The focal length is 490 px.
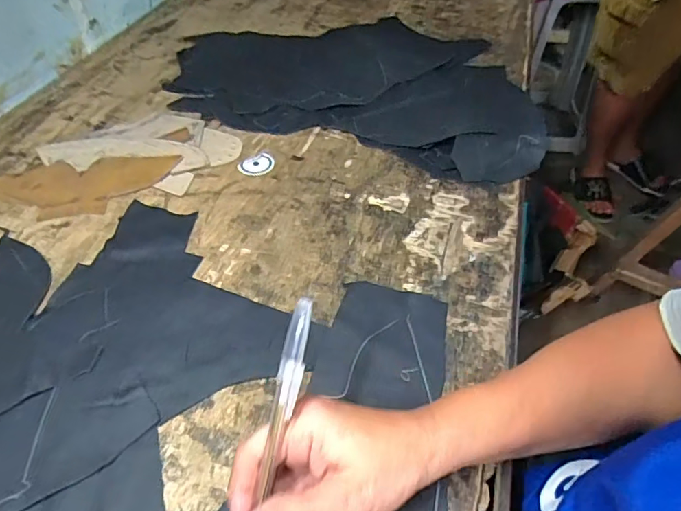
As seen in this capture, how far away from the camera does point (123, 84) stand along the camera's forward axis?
2.204 feet

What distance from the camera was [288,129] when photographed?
60.0cm

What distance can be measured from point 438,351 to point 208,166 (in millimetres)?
322

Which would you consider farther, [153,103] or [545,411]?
[153,103]

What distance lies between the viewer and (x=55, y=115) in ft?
2.046

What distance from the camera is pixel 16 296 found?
415mm

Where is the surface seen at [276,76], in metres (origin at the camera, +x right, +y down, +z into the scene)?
(-0.086, -0.244, 0.676)

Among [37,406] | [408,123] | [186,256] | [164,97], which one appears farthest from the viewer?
[164,97]

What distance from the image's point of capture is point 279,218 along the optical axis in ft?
1.611

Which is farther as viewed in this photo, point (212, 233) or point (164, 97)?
point (164, 97)

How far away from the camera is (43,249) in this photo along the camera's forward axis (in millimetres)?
461

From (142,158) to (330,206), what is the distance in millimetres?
216

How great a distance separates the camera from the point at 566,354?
31.1 centimetres

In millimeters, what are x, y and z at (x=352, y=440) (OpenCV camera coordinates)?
(6, 94, 251)

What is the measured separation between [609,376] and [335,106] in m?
0.438

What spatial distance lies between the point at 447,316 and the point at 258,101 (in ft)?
1.265

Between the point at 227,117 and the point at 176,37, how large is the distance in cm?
24.6

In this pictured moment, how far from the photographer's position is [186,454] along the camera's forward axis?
0.331m

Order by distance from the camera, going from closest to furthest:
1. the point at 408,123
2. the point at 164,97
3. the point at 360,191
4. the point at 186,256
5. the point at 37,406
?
the point at 37,406 → the point at 186,256 → the point at 360,191 → the point at 408,123 → the point at 164,97

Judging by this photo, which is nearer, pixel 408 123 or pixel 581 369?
pixel 581 369

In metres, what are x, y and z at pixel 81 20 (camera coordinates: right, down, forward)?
(-0.372, -0.338, 0.722)

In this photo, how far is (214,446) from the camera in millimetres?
334

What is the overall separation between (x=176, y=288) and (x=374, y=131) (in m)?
0.295
